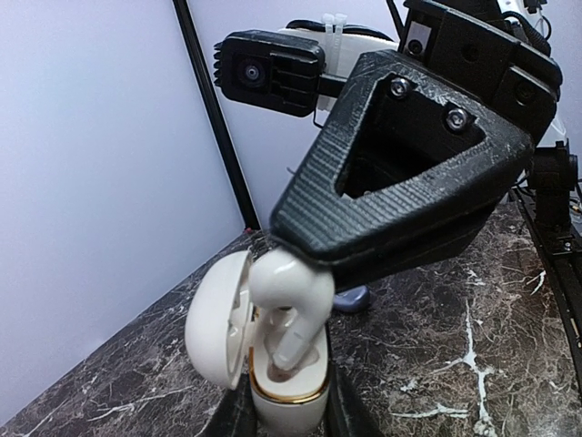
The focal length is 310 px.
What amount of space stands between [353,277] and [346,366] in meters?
0.287

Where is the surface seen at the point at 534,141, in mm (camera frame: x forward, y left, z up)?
(74, -78, 24)

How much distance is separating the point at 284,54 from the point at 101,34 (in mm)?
721

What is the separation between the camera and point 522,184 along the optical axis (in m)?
0.566

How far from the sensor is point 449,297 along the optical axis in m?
0.358

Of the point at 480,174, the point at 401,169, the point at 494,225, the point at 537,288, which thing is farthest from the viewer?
the point at 494,225

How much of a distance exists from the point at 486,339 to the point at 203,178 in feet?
2.464

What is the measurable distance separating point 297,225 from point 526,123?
8.0 centimetres

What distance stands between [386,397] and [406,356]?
57 millimetres

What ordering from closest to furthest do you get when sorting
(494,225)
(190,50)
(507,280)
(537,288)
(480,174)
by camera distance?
1. (480,174)
2. (537,288)
3. (507,280)
4. (494,225)
5. (190,50)

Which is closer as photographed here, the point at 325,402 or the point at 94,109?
the point at 325,402

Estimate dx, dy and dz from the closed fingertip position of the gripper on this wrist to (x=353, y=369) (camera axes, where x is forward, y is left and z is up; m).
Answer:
(0.216, -0.074, -0.108)

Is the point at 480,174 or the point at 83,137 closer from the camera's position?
the point at 480,174

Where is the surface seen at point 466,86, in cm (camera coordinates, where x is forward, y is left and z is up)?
(8.8, -6.3, 4.6)

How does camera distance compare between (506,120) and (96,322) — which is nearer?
(506,120)

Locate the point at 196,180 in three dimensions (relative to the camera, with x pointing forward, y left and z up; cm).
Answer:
(81.0, 23.2, 10.5)

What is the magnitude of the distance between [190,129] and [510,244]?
2.581 feet

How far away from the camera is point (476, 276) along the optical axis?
373 mm

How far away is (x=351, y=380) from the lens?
293mm

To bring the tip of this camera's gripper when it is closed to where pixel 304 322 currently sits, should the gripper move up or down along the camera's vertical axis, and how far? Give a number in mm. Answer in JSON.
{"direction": "up", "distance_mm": 32}

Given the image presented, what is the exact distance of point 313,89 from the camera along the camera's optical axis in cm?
13.0

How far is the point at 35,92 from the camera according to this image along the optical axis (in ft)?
1.458

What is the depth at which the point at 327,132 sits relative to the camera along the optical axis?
0.078 metres

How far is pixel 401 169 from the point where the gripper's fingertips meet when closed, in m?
0.082

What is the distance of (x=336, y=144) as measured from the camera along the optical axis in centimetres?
7.5

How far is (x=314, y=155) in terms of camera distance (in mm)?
73

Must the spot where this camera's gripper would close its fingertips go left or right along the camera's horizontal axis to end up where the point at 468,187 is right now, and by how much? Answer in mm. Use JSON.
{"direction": "right", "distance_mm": 43}
